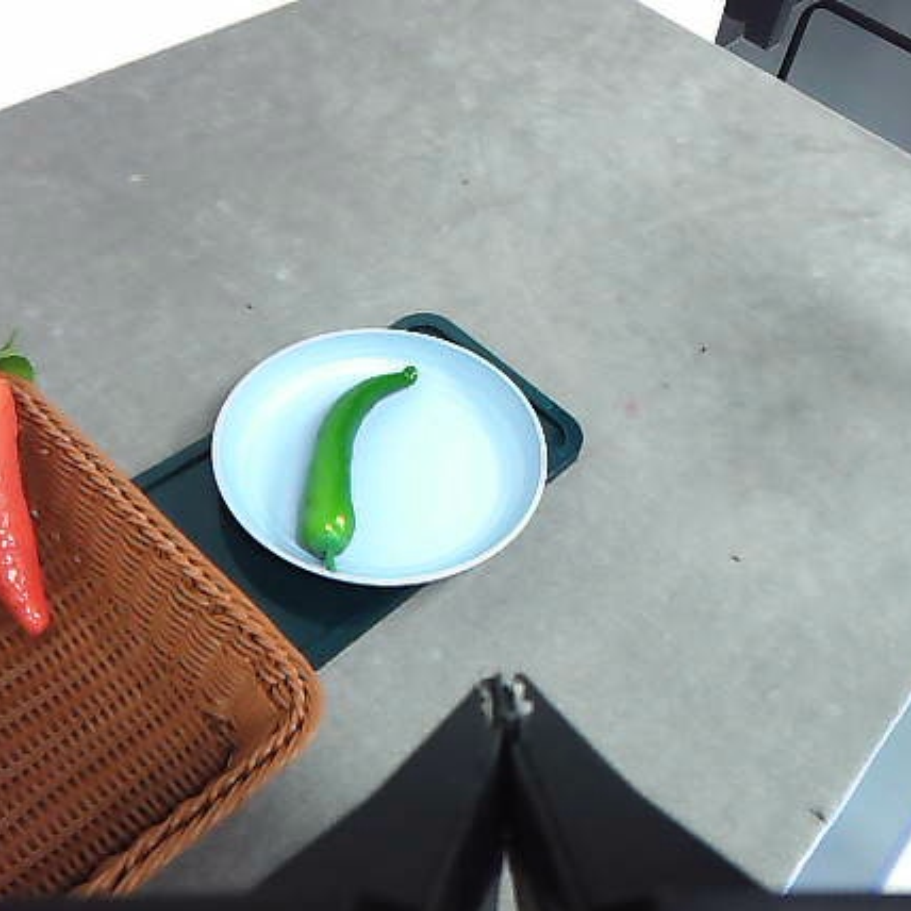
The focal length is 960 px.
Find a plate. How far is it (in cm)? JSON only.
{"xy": [450, 456], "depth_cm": 62.0}
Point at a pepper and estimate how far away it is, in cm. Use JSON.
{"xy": [326, 509], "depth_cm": 55.2}
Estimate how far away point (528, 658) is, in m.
0.547
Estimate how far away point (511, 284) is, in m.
0.731
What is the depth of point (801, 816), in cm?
51.7
